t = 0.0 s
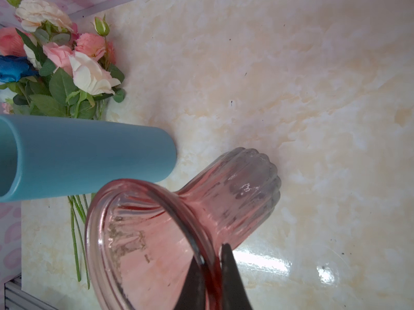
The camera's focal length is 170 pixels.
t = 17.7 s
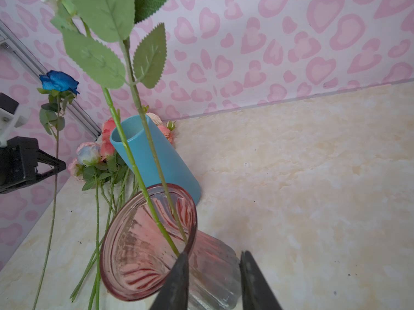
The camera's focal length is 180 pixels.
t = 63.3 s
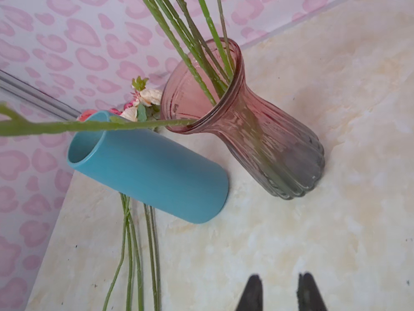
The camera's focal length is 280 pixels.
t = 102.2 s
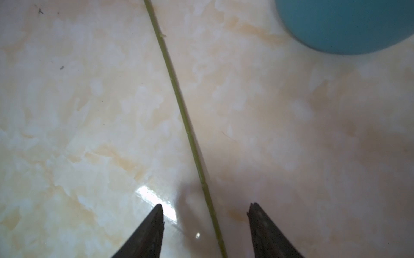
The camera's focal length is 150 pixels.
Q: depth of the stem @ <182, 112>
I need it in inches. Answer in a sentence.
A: It's about 4.6 inches away.
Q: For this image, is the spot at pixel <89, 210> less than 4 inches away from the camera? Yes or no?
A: No
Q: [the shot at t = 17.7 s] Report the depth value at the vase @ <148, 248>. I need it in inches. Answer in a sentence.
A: That's 7.9 inches.
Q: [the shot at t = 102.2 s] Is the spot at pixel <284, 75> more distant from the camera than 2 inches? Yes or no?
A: Yes
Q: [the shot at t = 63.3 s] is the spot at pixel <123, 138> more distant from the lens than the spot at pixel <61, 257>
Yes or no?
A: No
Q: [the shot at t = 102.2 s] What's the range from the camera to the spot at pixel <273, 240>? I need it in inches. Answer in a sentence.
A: The spot at pixel <273, 240> sits about 2.5 inches away.
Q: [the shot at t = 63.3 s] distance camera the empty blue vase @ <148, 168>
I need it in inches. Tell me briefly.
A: Looks like 15.0 inches.
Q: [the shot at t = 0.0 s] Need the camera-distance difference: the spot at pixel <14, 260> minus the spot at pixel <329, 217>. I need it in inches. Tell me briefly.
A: By about 13.5 inches.
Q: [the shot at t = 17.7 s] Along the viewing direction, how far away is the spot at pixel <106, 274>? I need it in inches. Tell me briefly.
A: Looks like 6.3 inches.
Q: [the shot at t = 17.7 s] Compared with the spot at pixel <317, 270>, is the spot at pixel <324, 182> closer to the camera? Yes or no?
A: No
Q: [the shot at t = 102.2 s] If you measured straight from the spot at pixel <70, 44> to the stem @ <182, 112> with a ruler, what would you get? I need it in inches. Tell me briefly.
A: Around 5.3 inches.
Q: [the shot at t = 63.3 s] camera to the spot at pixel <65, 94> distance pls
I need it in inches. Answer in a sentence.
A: The spot at pixel <65, 94> sits about 35.8 inches away.
